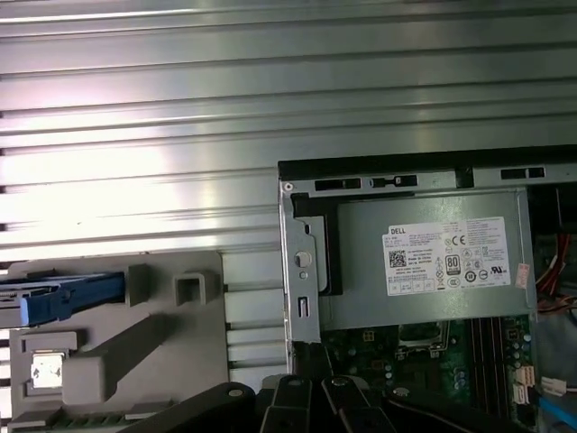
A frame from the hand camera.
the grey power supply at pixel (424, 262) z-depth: 21.8 centimetres
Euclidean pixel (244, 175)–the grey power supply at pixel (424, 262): 21.8 centimetres
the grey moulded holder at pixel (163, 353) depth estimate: 36.1 centimetres
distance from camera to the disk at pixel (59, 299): 23.2 centimetres
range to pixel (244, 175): 37.8 centimetres
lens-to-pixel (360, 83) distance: 38.5 centimetres
